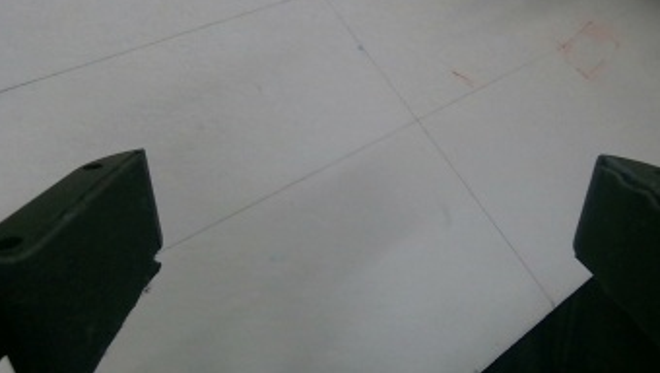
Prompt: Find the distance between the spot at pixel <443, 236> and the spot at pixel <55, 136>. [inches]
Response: ~6.7 inches.

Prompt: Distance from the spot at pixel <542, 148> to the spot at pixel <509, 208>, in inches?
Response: ~1.7 inches.

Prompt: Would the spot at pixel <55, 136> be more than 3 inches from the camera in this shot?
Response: Yes.

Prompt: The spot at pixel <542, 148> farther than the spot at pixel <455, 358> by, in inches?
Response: ~2.1 inches.

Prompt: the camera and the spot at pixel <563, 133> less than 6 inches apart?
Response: No.

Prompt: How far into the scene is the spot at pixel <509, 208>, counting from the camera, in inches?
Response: ~7.9 inches.

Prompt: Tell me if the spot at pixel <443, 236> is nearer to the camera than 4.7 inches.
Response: No.

